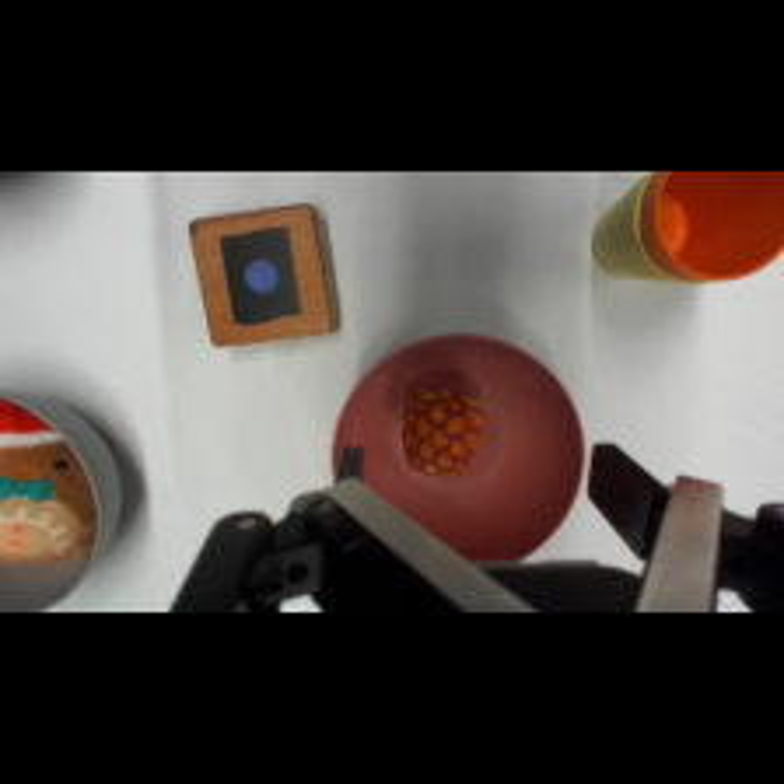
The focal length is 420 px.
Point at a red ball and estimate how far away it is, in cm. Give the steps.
Position in the image: (446, 428)
Edge pixels: (442, 386), (442, 474)
Size in the image = 474 − 386 = 88 px
Real size ≈ 7.0 cm
Depth = focal length × real size / size in the image = 420 × 7.0 / 88 = 33.4 cm
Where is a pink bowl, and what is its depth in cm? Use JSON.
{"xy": [526, 498], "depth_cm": 33.1}
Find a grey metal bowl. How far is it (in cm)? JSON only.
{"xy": [106, 474], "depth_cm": 31.7}
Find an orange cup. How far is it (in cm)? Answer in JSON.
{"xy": [701, 225], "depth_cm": 28.9}
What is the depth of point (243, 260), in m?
0.295
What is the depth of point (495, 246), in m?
0.330
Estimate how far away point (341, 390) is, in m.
0.348
